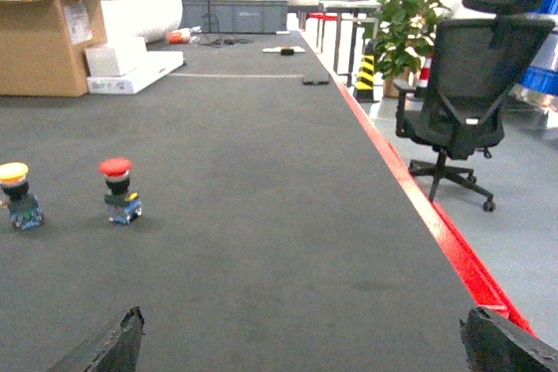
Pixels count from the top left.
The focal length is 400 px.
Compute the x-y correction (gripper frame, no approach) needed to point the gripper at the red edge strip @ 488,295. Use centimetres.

Move 22.2 cm to the right and 19.8 cm down.

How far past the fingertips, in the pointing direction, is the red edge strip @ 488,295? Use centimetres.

About 25.2 cm.

